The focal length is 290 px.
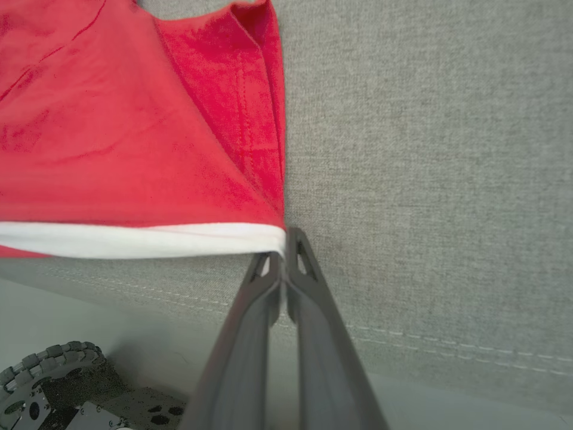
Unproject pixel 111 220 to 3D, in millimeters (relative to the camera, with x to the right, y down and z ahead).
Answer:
(-94, 3, 154)

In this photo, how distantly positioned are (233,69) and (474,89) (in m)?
0.10

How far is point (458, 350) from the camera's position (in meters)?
0.11

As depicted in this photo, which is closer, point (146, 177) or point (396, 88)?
point (396, 88)

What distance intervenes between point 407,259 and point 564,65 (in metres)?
0.08

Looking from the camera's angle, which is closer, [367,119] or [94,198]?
[367,119]

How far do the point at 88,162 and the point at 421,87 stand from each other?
17.6 centimetres

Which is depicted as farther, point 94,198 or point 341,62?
point 94,198

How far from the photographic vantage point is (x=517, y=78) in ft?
0.32

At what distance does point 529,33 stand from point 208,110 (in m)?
0.13

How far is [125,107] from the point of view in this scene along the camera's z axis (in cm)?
16.1

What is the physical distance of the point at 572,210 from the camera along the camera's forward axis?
0.302 ft

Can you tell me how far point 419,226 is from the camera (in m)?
0.11

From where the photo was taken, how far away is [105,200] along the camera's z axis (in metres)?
0.16

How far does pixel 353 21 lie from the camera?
11.4 cm

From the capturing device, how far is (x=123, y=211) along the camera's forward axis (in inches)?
6.07

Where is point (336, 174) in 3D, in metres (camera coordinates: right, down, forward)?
(0.020, -0.016, 0.118)

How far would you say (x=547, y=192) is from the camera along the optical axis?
0.09 meters

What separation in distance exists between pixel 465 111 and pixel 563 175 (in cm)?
3.6

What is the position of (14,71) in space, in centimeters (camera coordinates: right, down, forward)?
(-19.5, -10.2, 19.3)

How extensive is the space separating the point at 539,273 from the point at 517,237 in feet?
0.04
